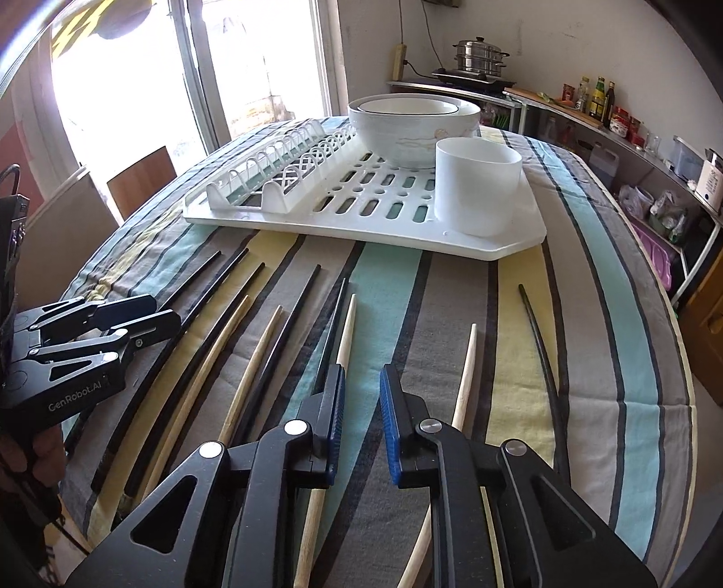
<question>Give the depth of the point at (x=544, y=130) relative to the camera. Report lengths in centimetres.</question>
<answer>About 97.6 centimetres.</answer>
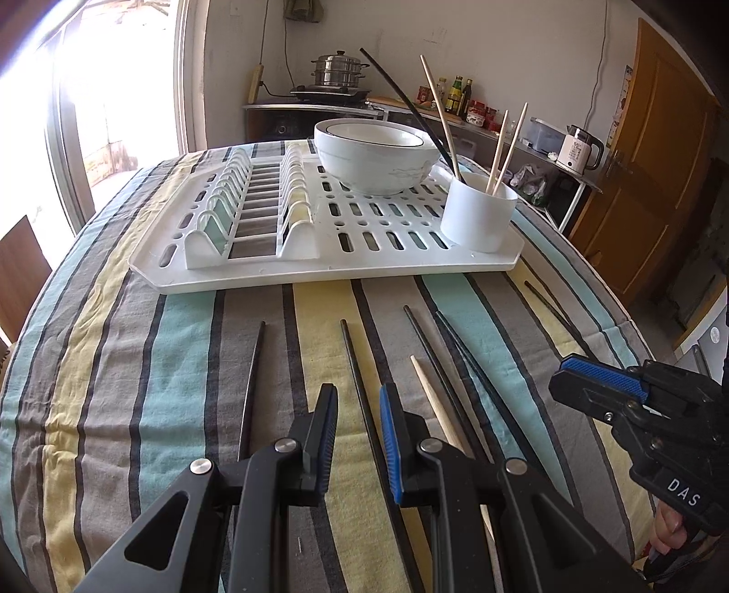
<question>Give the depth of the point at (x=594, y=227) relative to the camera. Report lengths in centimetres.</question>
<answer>About 109.2 centimetres.</answer>
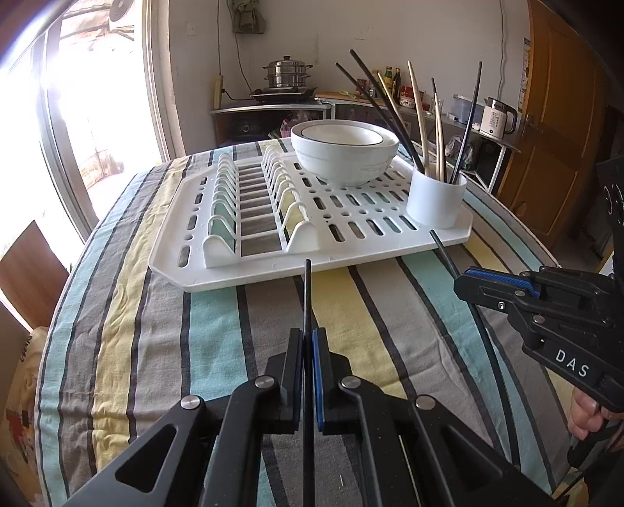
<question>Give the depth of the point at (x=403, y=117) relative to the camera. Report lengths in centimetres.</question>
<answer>About 124.1 centimetres.</answer>
